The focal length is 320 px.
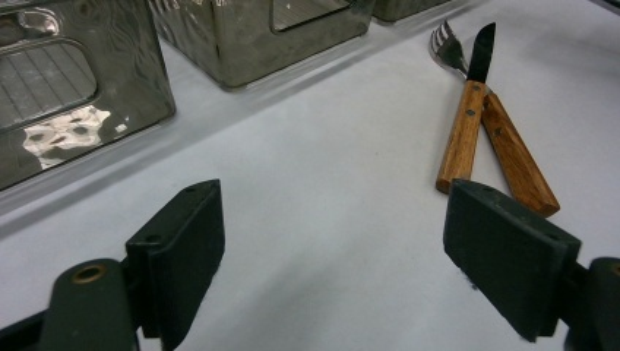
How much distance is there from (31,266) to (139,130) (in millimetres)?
82

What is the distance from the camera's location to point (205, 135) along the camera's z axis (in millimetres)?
185

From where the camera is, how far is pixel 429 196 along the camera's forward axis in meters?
0.173

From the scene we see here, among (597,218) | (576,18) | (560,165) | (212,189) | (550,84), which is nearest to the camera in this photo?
(212,189)

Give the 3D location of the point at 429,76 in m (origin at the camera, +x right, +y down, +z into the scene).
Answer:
(0.094, -0.078, 0.249)

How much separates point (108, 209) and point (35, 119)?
0.049 meters

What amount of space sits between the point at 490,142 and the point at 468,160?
0.042 metres

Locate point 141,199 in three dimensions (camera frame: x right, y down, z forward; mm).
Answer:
(-82, 12, 154)

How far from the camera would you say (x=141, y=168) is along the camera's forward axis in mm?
166

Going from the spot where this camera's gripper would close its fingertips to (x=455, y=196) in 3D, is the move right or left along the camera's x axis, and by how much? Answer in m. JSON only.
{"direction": "right", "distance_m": 0.031}

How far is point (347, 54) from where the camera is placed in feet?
0.843

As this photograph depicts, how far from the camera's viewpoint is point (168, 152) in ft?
0.572

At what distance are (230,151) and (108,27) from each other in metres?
0.079

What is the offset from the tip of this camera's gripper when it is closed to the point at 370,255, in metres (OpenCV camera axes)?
(0.019, 0.029, 0.034)

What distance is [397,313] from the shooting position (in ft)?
0.433

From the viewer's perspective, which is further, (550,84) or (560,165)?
(550,84)

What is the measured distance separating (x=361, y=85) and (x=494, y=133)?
3.70 inches

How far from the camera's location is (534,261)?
64 mm

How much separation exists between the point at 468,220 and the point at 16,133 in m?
0.177

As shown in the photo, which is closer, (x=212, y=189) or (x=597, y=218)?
(x=212, y=189)

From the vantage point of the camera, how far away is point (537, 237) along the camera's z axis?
0.064m

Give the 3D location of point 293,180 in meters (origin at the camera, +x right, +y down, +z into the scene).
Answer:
(-0.009, 0.003, 0.171)

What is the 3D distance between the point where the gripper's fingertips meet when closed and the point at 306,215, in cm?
4.7

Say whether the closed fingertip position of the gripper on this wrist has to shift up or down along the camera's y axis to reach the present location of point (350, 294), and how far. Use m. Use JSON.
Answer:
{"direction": "down", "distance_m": 0.043}

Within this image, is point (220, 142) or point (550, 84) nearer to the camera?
point (220, 142)

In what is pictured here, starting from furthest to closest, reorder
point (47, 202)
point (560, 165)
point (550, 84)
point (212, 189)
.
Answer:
point (550, 84) > point (560, 165) > point (47, 202) > point (212, 189)

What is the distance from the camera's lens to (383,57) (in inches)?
10.22
